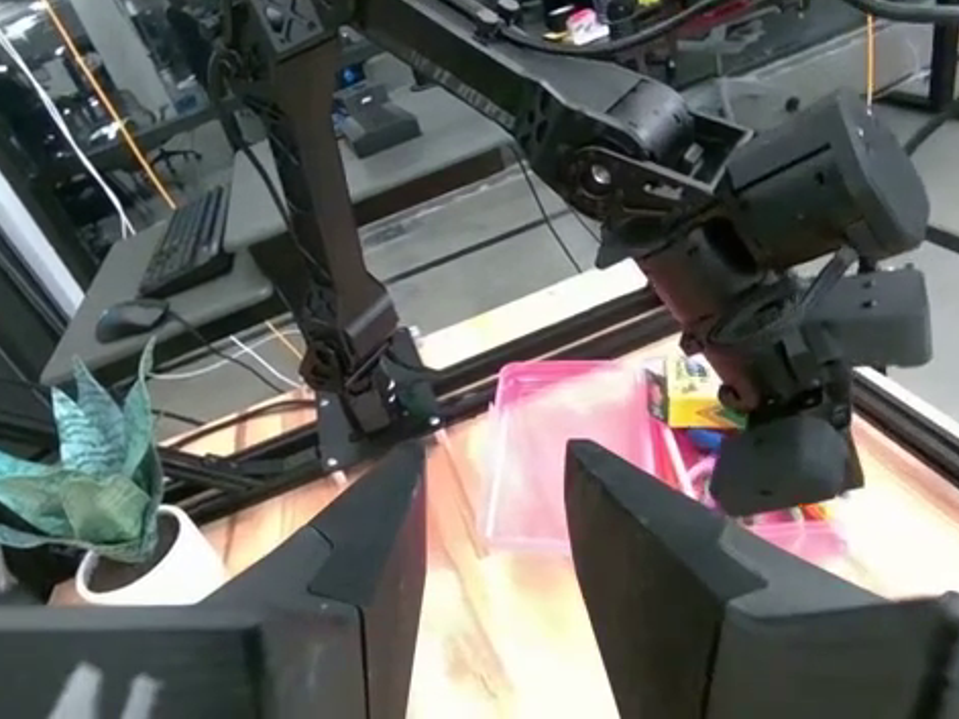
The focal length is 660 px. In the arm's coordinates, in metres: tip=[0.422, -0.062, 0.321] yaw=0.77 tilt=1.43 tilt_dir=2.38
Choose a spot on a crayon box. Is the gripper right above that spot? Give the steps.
Crayon box: at (697, 400)
Where the gripper would land: below the image
Offset right in the image ≈ 0.116 m
Offset up in the image ≈ 0.343 m
Image right, in the arm's axes = (cos(yaw), sin(yaw)) = (cos(0.77), sin(0.77)) = (0.718, 0.696)
Image up, in the arm's axes = (-sin(yaw), cos(yaw)) = (-0.696, 0.718)
Move = offset right · image right + offset up · image up = 0.116 · (0.718, 0.696) + 0.343 · (-0.696, 0.718) = (-0.155, 0.327) m
New position = tip + move = (0.422, -0.062) + (-0.155, 0.327) = (0.267, 0.265) m
Length of the move = √((-0.155)² + 0.327²) = 0.362 m
Lined up (within 0.02 m)? 0.362 ≥ 0.02, so no
